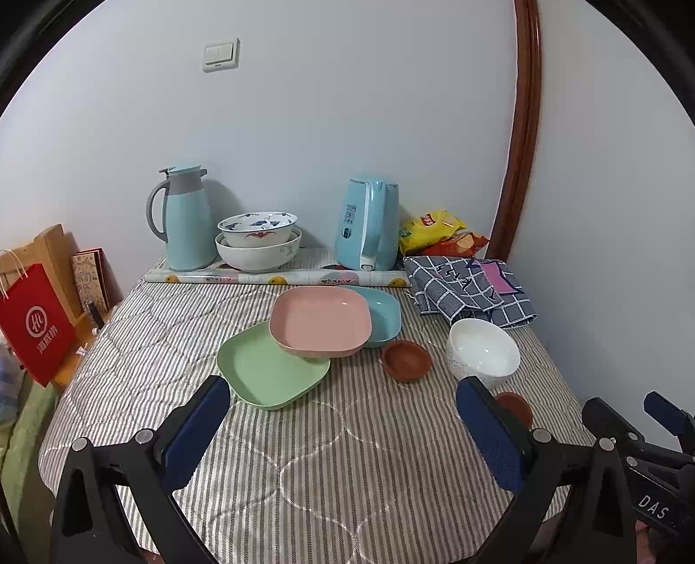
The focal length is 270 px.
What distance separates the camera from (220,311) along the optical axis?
45.9 cm

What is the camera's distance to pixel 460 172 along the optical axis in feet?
2.163

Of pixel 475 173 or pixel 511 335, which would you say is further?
pixel 475 173

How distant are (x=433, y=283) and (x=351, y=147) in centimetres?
38.3

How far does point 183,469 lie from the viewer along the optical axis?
59 millimetres

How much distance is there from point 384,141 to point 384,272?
1.088 ft

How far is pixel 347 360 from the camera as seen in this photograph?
391 mm

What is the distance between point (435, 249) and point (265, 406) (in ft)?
1.679

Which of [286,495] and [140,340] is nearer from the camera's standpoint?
[286,495]

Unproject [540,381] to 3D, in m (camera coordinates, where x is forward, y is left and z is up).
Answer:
(0.365, -0.343, -0.168)

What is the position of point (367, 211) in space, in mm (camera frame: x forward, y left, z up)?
(496, -38, 132)

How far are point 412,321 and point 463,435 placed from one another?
233 millimetres

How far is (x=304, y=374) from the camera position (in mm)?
356

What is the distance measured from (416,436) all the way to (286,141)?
2.121ft

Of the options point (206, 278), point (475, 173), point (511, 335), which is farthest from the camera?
point (475, 173)

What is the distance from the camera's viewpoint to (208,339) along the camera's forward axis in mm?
398

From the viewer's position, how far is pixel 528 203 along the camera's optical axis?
24.66 inches

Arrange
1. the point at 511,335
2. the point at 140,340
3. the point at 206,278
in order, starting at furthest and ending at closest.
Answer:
the point at 206,278
the point at 511,335
the point at 140,340

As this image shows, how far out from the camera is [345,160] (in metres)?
0.621

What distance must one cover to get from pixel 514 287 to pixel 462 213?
289 millimetres

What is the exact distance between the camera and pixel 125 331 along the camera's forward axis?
1.233 ft

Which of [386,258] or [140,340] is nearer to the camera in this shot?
[140,340]

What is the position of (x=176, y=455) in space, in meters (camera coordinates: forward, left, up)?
(0.057, 0.053, -0.052)
